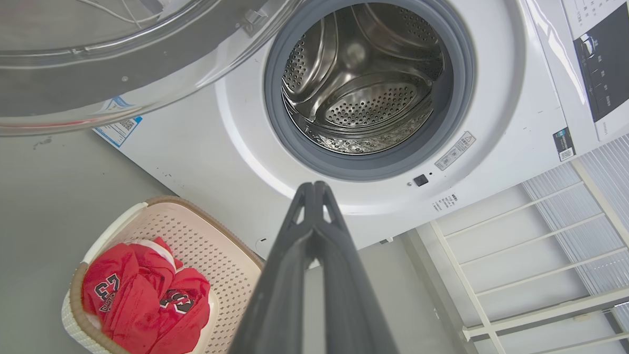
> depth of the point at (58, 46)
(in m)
0.206 meters
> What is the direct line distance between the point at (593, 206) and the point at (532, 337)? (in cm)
87.5 centimeters
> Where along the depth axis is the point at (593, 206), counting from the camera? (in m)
1.431 meters
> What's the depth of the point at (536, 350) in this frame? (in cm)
149.5 centimeters
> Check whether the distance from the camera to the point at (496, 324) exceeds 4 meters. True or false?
False
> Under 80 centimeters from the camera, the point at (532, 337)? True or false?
False
